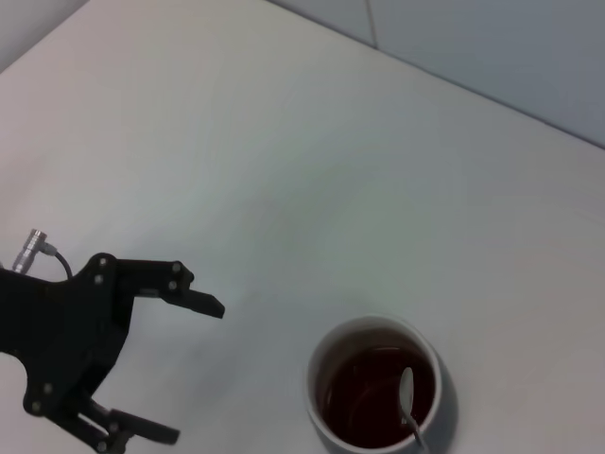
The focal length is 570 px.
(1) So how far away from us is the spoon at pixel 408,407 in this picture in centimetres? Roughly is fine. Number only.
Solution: 37
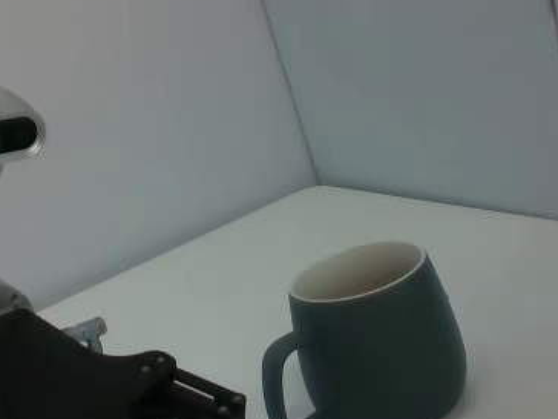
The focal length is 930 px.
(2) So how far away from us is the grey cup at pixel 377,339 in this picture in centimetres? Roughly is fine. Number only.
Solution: 48
